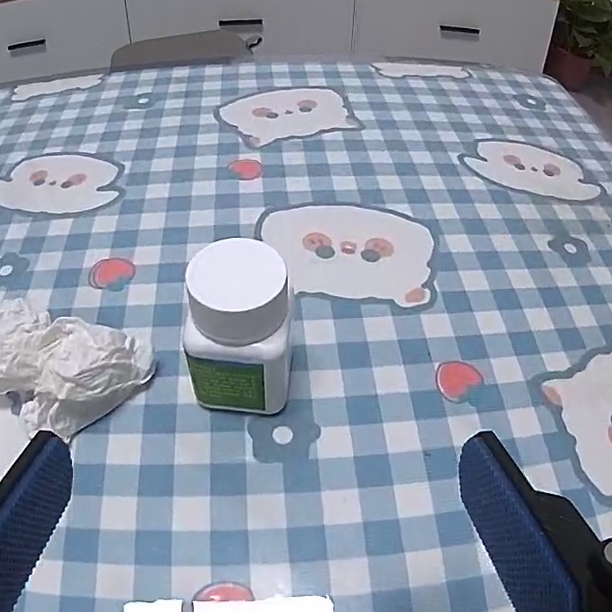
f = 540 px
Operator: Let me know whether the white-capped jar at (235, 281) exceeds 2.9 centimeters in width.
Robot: Yes
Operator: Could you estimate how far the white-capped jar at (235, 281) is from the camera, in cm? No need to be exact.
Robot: I'd estimate 19 centimeters.
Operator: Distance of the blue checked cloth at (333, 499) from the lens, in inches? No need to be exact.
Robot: Its depth is about 8 inches.
